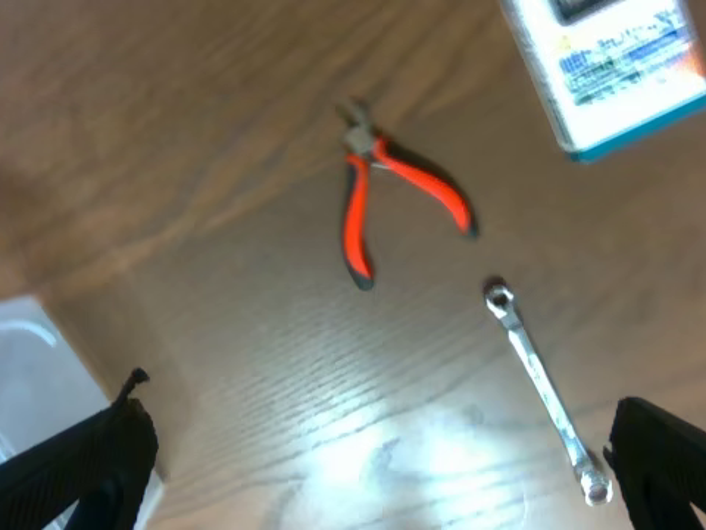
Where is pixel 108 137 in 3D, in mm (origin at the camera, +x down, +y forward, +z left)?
(-77, 293, 147)

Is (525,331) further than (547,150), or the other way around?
(525,331)

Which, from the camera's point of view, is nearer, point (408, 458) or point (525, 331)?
point (525, 331)

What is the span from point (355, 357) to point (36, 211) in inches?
8.66

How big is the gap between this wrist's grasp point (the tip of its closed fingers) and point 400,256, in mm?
206

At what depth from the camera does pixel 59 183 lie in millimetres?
301

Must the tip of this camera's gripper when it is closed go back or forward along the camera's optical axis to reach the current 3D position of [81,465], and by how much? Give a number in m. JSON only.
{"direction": "back", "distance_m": 0.019}

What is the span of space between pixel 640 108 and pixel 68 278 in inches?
14.01

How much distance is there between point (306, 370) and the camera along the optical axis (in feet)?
1.036

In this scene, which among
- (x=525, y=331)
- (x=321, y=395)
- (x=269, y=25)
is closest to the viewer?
(x=269, y=25)

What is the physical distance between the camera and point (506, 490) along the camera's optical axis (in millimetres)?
324

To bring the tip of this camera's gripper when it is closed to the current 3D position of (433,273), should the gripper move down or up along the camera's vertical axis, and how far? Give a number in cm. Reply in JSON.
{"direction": "up", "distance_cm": 2.9}

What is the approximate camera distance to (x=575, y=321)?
296 mm

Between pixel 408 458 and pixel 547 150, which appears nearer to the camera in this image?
pixel 547 150

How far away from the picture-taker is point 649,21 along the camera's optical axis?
23.7cm

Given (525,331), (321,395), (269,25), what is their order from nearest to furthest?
(269,25)
(525,331)
(321,395)

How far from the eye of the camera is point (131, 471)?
90 millimetres

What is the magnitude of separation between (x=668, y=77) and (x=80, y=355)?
392mm

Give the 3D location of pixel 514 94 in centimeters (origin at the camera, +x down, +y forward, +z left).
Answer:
(-9.9, 27.1, -9.4)

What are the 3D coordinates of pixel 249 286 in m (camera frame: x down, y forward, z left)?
(0.013, 0.306, 0.065)

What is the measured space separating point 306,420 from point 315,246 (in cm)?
11.9

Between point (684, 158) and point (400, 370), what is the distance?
0.216 meters

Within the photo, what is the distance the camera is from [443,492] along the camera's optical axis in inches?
12.90

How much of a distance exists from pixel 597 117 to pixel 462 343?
0.155 meters

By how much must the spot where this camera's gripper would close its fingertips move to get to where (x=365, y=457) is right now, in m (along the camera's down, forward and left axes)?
(0.097, 0.231, -0.004)

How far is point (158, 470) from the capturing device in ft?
1.113

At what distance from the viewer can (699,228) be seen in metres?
0.278
